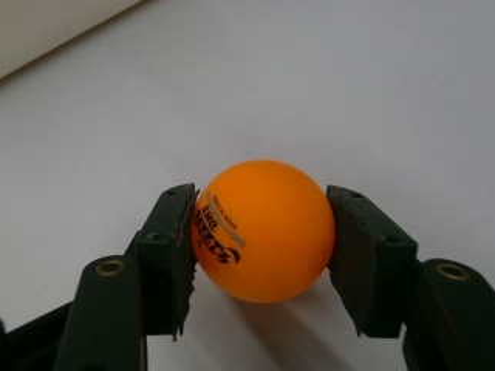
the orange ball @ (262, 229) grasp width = 31 mm
